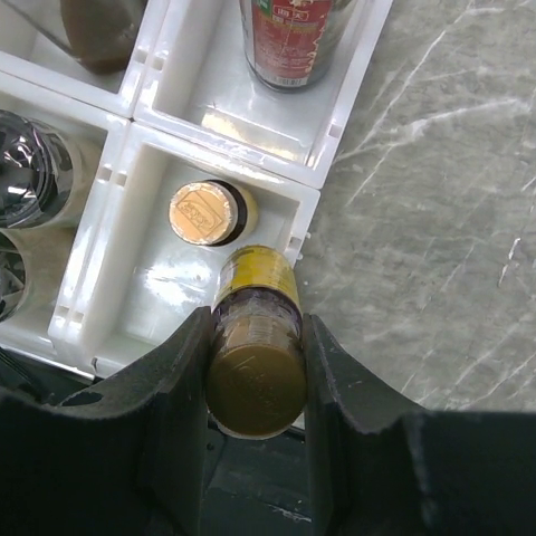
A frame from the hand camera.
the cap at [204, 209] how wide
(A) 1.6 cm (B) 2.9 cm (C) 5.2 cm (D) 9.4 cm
B
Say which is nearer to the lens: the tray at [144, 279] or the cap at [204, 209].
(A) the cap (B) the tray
A
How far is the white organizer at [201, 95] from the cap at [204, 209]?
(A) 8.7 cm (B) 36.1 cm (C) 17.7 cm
C
